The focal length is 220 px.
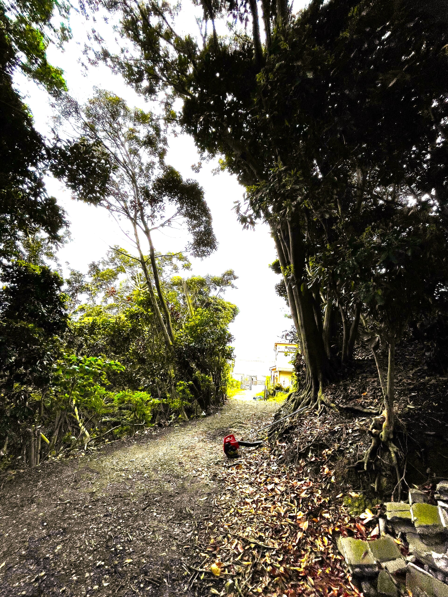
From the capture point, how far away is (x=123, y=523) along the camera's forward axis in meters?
2.38

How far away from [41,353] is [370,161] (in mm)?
5687

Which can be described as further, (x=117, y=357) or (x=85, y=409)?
(x=117, y=357)

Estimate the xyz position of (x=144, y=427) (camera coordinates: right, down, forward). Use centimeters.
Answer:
(-207, 336, 559)

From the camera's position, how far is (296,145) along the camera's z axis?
325 cm

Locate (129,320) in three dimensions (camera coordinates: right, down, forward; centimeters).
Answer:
(-282, 65, 643)

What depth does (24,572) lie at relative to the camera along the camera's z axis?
182 cm

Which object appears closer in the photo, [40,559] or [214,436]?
[40,559]

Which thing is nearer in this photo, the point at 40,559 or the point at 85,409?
the point at 40,559

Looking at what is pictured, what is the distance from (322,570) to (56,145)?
20.3 feet

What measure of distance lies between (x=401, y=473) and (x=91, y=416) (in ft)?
18.6

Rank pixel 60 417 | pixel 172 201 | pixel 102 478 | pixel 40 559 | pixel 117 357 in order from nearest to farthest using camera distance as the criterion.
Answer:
pixel 40 559 → pixel 102 478 → pixel 60 417 → pixel 117 357 → pixel 172 201

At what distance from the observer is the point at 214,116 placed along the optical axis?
445cm

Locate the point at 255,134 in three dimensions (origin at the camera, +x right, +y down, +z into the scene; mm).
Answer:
(639, -3320, 4344)

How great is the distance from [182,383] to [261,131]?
6292 millimetres

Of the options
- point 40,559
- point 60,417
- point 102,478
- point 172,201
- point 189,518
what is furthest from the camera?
point 172,201

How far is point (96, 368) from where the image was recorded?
4.06m

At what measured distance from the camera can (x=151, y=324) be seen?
6992 mm

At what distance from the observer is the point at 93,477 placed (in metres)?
3.28

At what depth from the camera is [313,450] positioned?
2994mm

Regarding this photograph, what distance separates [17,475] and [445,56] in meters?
7.99

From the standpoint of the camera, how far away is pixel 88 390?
4.19 meters

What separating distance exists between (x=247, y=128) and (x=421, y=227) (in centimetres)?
396
